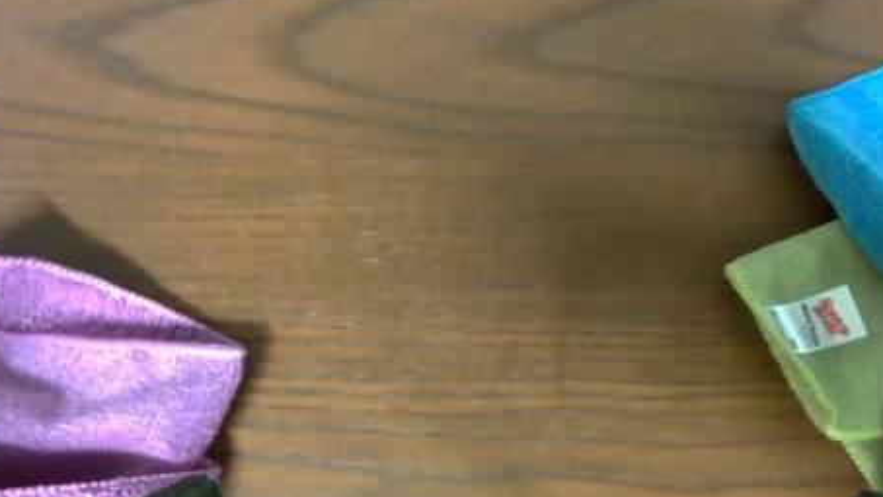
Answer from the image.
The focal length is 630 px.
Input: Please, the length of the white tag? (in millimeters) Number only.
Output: 29
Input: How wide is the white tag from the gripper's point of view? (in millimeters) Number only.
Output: 20
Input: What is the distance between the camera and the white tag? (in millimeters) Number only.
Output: 245
